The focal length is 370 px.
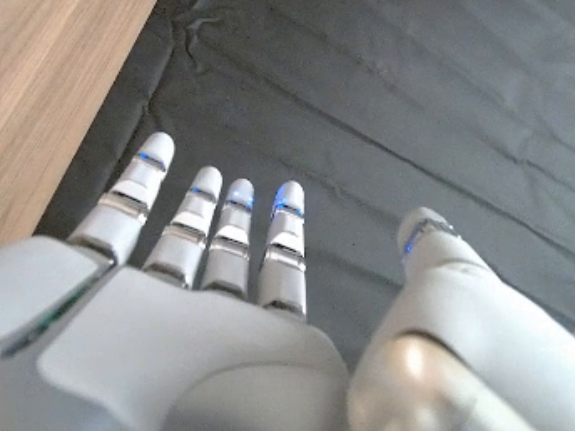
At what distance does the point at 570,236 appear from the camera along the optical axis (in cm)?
65.1

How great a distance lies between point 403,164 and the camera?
1.872 feet

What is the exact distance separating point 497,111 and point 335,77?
29.0 centimetres

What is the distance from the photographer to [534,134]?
0.656 m

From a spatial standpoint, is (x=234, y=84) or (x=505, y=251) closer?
(x=234, y=84)

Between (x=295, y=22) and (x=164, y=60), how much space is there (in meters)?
0.202

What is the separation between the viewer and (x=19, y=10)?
225 millimetres

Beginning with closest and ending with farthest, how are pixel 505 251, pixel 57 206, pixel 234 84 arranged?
pixel 57 206
pixel 234 84
pixel 505 251

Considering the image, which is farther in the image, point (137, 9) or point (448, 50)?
point (448, 50)

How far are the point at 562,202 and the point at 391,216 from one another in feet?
1.052

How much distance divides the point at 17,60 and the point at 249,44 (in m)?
0.329

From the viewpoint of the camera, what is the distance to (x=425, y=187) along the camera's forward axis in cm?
57.7

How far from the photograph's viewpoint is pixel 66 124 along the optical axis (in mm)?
374

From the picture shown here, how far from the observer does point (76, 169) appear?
0.432 metres

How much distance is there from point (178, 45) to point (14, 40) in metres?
0.276

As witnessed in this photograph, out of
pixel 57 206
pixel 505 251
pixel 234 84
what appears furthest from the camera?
pixel 505 251

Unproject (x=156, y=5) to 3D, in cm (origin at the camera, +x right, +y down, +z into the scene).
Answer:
(-18.1, -26.7, 48.5)

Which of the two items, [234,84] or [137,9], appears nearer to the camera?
[137,9]

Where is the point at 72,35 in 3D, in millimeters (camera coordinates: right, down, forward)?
(-190, -147, 307)

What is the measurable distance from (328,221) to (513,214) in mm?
318

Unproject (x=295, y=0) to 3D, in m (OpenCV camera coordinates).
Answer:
(0.010, -0.299, 0.548)

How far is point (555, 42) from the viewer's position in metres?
0.692

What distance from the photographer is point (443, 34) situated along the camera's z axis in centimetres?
62.4
